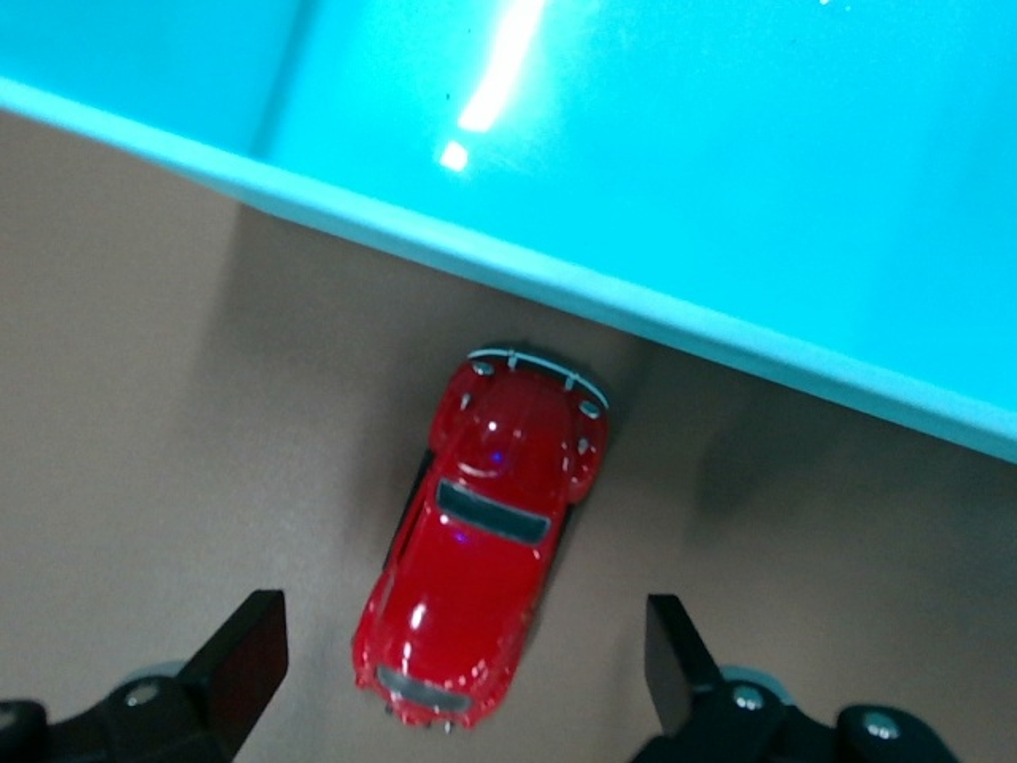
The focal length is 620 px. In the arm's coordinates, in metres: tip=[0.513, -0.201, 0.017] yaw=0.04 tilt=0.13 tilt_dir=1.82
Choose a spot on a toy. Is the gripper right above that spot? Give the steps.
Toy: at (485, 580)
Where the gripper would land: (471, 607)
Gap right in the picture ≈ 0.003 m
Gap up in the picture ≈ 0.009 m
Picture right, in the arm's axes = (cos(yaw), sin(yaw)) = (cos(0.04), sin(0.04)) = (0.999, 0.040)
Picture up, in the arm's axes = (-sin(yaw), cos(yaw)) = (-0.040, 0.999)
Move = gap right × picture right + gap up × picture up = 0.003 × (0.999, 0.040) + 0.009 × (-0.040, 0.999) = (0.003, 0.009) m
Target = tip + move = (0.513, -0.201) + (0.003, 0.009) = (0.516, -0.192) m
Distance to move = √(0.003² + 0.009²) = 0.009 m
Lined up (within 0.02 m)? 0.009 < 0.02, so yes
